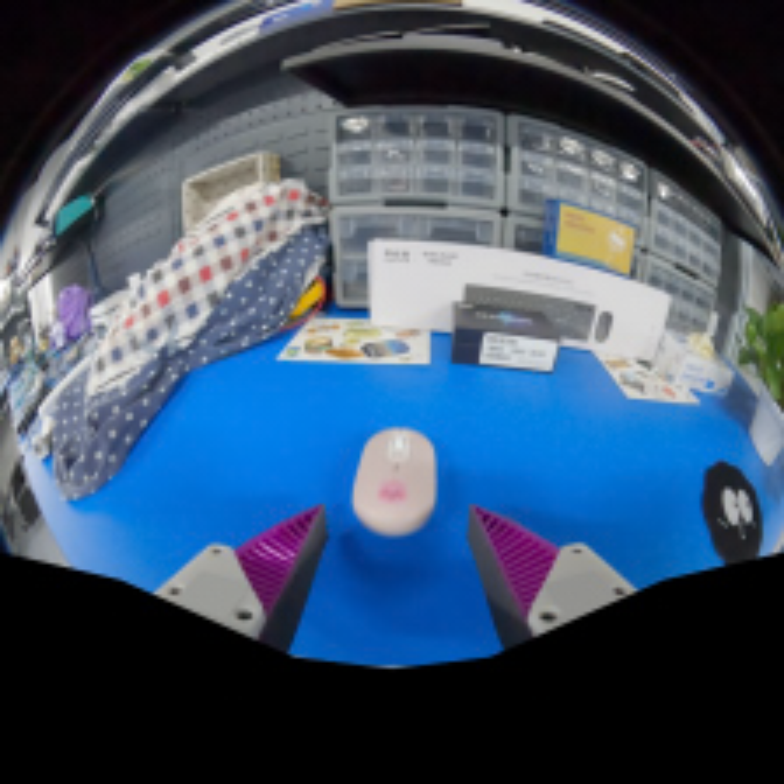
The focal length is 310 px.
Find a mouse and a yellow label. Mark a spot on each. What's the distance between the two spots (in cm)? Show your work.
Mouse: pixel (397, 474), depth ≈ 21.1 cm
Yellow label: pixel (582, 232), depth ≈ 34.0 cm
Difference in the image plane ≈ 40.2 cm
Depth difference = 34.0 − 21.1 = 12.9 cm
Straight-line distance = √(difference in the image plane² + depth difference²) = √(40.2² + 12.9²) = 42.2 cm
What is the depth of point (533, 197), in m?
0.38
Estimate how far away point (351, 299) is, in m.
0.53
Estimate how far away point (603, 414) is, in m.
0.31
